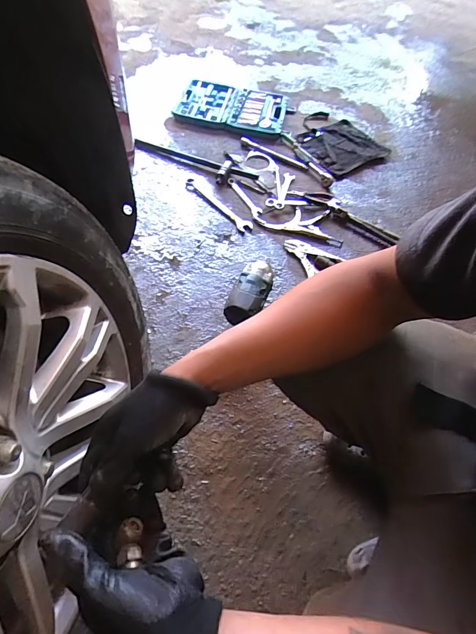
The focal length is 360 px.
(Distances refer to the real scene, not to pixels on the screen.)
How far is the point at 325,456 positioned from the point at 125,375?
434 millimetres

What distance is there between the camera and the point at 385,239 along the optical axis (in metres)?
1.04

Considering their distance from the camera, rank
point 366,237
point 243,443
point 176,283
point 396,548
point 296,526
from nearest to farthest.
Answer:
point 396,548 → point 296,526 → point 243,443 → point 176,283 → point 366,237

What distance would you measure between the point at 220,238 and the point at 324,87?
89.7 centimetres

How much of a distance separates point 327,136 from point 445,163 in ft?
1.35

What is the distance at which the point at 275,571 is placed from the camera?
595 millimetres

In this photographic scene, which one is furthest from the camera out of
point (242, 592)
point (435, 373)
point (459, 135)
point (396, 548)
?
point (459, 135)

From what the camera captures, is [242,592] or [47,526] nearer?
[47,526]

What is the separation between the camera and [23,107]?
0.32 meters

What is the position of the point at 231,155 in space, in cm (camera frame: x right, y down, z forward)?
(-2.0, -52.4, 117.1)

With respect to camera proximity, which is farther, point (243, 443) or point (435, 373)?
point (243, 443)

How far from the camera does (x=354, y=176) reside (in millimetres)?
1162

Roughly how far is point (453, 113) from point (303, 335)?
4.996ft

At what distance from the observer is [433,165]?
1.23 m

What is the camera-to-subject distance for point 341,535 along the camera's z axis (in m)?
0.63

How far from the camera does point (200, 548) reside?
1.970 feet

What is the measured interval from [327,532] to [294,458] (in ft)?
0.43

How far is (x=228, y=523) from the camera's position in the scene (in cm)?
62.6

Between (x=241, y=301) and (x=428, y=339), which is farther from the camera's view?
(x=241, y=301)

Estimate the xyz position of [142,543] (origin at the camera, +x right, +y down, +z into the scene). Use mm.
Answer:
(-90, 214, 341)

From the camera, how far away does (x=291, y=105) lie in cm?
133.5

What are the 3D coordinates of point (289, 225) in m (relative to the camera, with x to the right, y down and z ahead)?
(0.145, -0.258, 1.021)

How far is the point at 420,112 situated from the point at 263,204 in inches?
32.76
